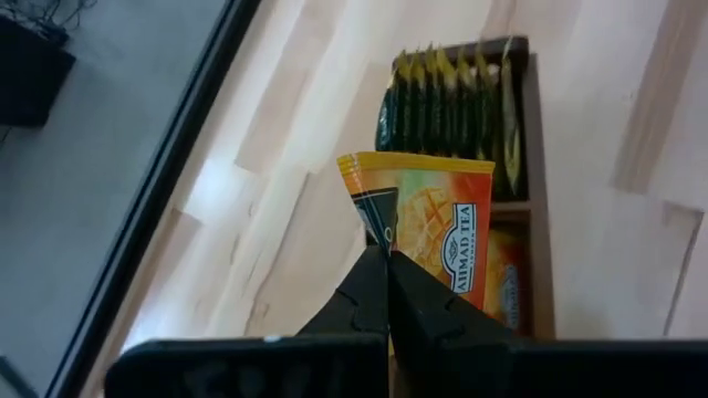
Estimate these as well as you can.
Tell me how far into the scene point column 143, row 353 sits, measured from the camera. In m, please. 0.035
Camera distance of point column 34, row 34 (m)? 1.811
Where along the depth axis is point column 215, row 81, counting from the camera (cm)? 33.6
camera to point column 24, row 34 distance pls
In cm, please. 177.2
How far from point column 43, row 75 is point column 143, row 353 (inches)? 100.6
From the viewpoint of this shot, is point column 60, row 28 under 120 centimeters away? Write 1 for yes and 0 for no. 0
